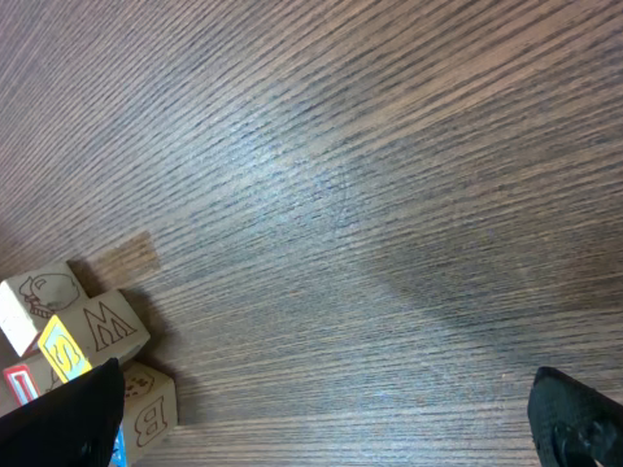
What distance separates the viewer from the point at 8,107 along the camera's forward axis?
0.691 ft

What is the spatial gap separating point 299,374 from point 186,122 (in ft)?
0.337

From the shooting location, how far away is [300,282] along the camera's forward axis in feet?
0.486

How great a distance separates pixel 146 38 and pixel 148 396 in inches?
5.81

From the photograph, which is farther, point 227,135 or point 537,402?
point 227,135

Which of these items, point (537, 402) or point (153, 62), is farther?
point (153, 62)

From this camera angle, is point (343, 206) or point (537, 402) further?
point (343, 206)

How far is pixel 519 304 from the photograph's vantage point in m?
0.113

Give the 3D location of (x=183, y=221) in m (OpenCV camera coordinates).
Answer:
(-0.051, -0.005, 0.169)

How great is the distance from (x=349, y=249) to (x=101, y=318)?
122 mm

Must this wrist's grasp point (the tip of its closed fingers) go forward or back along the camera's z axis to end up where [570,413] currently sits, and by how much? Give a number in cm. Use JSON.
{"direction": "back", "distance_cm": 1.7}

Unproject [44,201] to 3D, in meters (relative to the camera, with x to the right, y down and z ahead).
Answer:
(-0.134, -0.016, 0.216)

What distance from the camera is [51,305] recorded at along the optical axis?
0.203 metres

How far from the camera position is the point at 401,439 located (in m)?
0.144

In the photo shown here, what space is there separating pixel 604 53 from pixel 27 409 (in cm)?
13.3

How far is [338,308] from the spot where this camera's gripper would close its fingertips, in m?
0.050

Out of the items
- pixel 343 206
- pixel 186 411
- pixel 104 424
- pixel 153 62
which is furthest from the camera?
pixel 186 411

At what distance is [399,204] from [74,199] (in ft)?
0.523

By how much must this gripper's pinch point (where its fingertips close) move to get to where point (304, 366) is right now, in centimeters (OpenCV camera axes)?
(-0.6, 1.5, 6.3)

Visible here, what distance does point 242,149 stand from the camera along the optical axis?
0.479ft

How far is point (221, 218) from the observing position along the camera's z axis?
0.522 feet

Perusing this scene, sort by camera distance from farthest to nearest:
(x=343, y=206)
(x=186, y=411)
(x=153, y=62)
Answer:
(x=186, y=411), (x=153, y=62), (x=343, y=206)

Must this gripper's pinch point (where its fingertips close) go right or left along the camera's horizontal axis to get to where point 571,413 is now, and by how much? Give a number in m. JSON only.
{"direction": "right", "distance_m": 0.046}

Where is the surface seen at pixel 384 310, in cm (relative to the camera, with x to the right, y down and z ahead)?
(2.4, 2.5, 13.4)

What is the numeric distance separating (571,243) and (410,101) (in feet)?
0.181

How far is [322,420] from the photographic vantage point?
16.0 centimetres

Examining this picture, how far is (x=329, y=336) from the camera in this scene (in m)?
0.148
